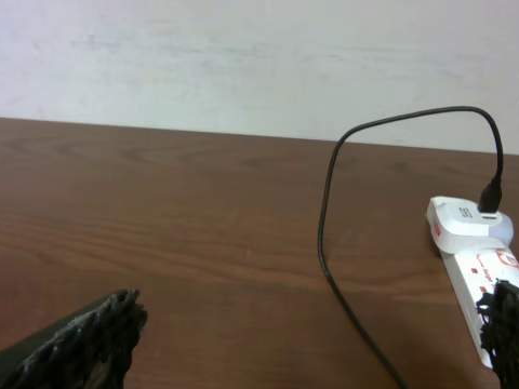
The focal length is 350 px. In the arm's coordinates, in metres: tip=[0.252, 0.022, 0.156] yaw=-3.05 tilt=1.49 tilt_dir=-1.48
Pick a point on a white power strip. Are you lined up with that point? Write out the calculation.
White power strip: at (473, 233)
Where the gripper would land, going straight down: below the image
Error right in the image ~ 0.156 m
Error up in the image ~ 0.197 m
Image right, in the arm's axes = (cos(yaw), sin(yaw)) = (cos(-3.05), sin(-3.05)) = (-0.996, -0.091)
Image up, in the arm's axes = (-sin(yaw), cos(yaw)) = (0.091, -0.996)
Move = error right * image right + error up * image up = 0.156 * (-0.996, -0.091) + 0.197 * (0.091, -0.996) = (-0.137, -0.210) m
Target = tip + move = (0.252, 0.022) + (-0.137, -0.210) = (0.115, -0.188) m
Length of the move = sqrt((-0.137)**2 + (-0.210)**2) = 0.251 m
Lined up (within 0.02 m)? 0.251 >= 0.02, so no
